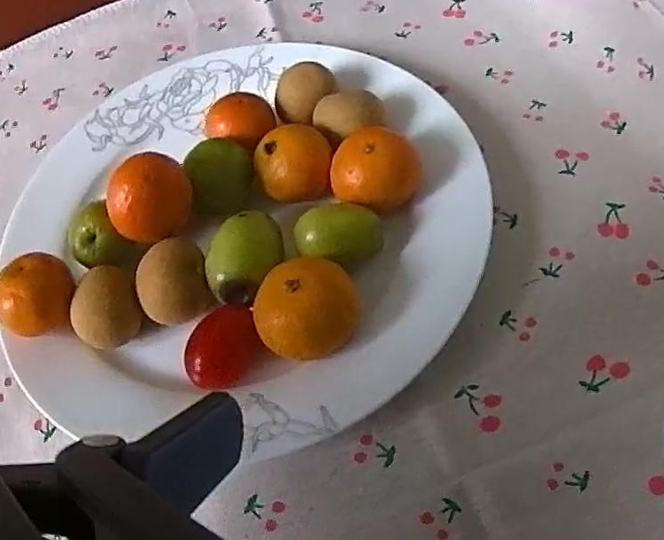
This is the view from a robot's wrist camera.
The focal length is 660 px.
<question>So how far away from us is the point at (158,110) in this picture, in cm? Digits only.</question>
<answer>29.9</answer>
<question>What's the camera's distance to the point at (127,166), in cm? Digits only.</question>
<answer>22.4</answer>
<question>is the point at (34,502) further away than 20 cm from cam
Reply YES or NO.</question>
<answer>NO</answer>
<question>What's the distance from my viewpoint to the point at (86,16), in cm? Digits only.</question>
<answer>37.0</answer>
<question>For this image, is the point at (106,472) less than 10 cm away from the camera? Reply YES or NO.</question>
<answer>YES</answer>
